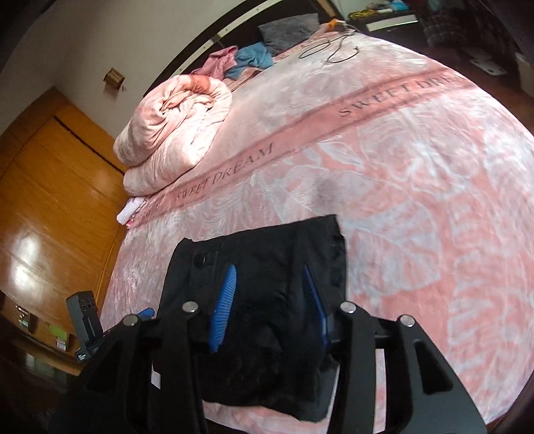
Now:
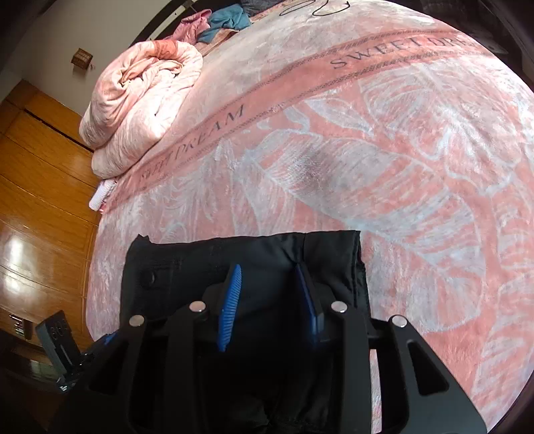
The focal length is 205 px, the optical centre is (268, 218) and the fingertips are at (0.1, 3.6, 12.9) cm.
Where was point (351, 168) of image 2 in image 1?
[347, 190]
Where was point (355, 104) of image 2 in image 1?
[353, 146]
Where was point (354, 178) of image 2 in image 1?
[348, 197]
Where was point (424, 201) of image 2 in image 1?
[394, 207]
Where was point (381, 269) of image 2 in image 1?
[365, 250]
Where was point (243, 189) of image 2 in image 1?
[273, 206]
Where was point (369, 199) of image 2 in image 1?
[358, 209]
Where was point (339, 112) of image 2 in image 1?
[341, 152]
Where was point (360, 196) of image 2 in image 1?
[352, 207]
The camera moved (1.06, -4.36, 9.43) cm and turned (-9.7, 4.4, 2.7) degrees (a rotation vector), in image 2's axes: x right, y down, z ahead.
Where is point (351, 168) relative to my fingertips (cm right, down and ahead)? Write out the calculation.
In image 1: (347, 190)
Lens distortion: small
Corrected for the turn = (347, 190) rotated by (9.7, -4.4, -2.7) degrees = (330, 151)
Disparity in x = 330 - 351 = -21 px
Pixels from centre = 330 - 268 = 62 px
Depth = (focal length * move right - pixels from centre * move ahead) / disparity = (205 * 1.06 - 62 * 9.43) / (-21) = (217.3 - 584.66) / (-21) = -367.36 / (-21) = 17.5 cm
Right of the camera ≈ 7.7 cm
Down from the camera ≈ -4.6 cm
Offset = (right, down, depth) - fingertips = (7.7, -4.6, 17.5) - (0.1, 3.6, 12.9) = (7.6, -8.2, 4.6) cm
Between the fingers? no
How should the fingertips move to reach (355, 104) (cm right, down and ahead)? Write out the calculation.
In image 1: (353, 146)
Lens distortion: too large to triangulate
Depth ≈ 20.0 cm
Right of the camera ≈ 10.3 cm
Down from the camera ≈ -13.5 cm
Offset = (right, down, depth) - fingertips = (10.3, -13.5, 20.0) - (0.1, 3.6, 12.9) = (10.2, -17.1, 7.1) cm
Between the fingers? no
